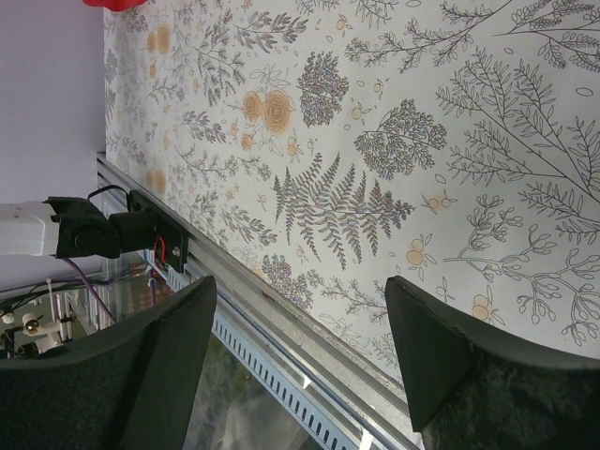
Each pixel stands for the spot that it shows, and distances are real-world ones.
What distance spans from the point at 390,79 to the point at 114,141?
1.961 ft

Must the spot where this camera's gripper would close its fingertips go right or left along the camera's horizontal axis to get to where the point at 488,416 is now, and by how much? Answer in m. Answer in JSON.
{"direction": "right", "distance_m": 0.035}

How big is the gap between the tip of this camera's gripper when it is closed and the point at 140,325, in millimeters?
73

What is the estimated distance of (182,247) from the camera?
1.740ft

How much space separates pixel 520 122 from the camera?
0.695 ft

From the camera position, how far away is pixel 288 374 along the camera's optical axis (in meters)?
0.405

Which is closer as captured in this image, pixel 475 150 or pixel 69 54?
pixel 475 150

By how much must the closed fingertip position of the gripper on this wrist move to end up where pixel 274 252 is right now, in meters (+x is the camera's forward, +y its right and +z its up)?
(0.243, -0.030, -0.006)

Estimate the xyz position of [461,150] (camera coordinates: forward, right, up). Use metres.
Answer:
(0.238, 0.103, 0.051)

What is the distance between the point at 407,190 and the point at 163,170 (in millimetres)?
412

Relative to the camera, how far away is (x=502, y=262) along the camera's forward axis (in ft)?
0.756

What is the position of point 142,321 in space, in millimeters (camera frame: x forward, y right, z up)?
(92, -41, -23)

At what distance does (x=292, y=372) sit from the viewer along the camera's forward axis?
0.398 metres

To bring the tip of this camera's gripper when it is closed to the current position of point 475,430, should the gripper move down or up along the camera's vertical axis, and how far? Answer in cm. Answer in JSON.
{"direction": "down", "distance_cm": 2.2}

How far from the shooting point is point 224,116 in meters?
0.422

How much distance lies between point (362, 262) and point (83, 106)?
2.280ft

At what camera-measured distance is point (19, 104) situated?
65.4 centimetres

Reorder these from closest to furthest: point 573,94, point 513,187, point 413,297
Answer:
point 413,297 < point 573,94 < point 513,187

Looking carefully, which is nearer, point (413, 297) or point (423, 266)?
point (413, 297)

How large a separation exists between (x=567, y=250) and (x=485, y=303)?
59 millimetres

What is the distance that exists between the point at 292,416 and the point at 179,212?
31.7cm

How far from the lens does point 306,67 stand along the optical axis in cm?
32.3

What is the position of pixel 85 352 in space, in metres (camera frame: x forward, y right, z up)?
(0.066, -0.040, -0.023)

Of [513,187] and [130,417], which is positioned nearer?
[130,417]

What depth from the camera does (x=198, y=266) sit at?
52.3 centimetres

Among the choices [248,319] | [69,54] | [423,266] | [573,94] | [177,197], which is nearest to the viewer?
[573,94]

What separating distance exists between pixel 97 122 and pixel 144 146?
0.808 ft
